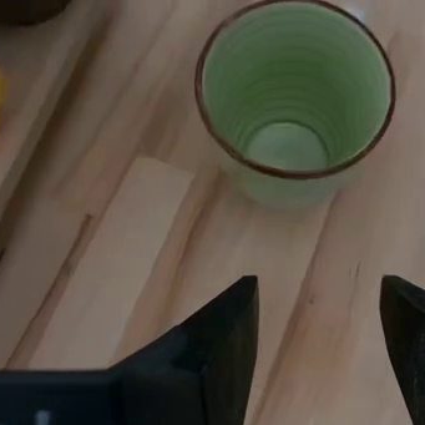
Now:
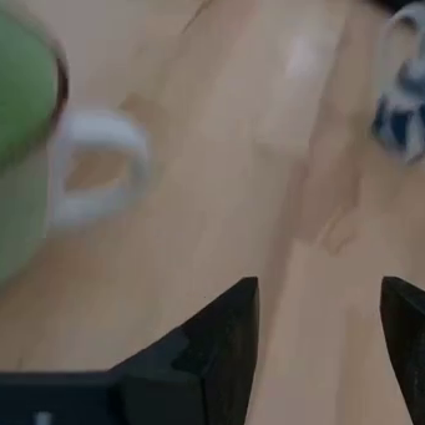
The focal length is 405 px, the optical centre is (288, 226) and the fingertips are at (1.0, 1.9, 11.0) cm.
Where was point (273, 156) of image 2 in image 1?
out of view
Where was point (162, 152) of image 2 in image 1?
[415, 92]
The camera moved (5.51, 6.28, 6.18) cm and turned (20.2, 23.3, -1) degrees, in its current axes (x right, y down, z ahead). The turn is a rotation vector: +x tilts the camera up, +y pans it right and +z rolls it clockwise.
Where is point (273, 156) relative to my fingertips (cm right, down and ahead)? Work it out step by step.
Match in image 1: out of view, so can't triangulate
Depth ≈ 30.9 cm
Right of the camera = (x - centre x) · depth / focal length = (273 - 288) · 30.9 / 405 = -1.1 cm
Down from the camera = (y - centre y) · depth / focal length = (156 - 226) · 30.9 / 405 = -5.3 cm
Offset = (right, down, depth) - fingertips = (-1.1, -5.3, 30.9) - (1.0, 1.9, 11.0) = (-2.1, -7.2, 19.9) cm
Between the fingers? no
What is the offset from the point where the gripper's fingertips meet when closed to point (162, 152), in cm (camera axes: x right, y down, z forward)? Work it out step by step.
Match in image 1: (415, 92)
Lens distortion: small
Corrected for the turn = (415, 92) rotated by (-20.2, -23.3, 1) degrees = (244, 244)
Shift in y = 244 - 152 = 92 px
Pixels from centre = 244 - 226 = 18 px
Depth = (focal length · move down - pixels from centre · move ahead) / shift = (405 · 6.28 - 18 · 6.18) / 92 = (2543.4 - 111.24) / 92 = 2432.16 / 92 = 26.4 cm
Right of the camera = (x - centre x) · depth / focal length = (162 - 288) · 26.4 / 405 = -8.2 cm
Down from the camera = (y - centre y) · depth / focal length = (152 - 226) · 26.4 / 405 = -4.8 cm
Offset = (right, down, depth) - fingertips = (-8.2, -4.8, 26.4) - (1.0, 1.9, 11.0) = (-9.2, -6.7, 15.4) cm
Between the fingers? no
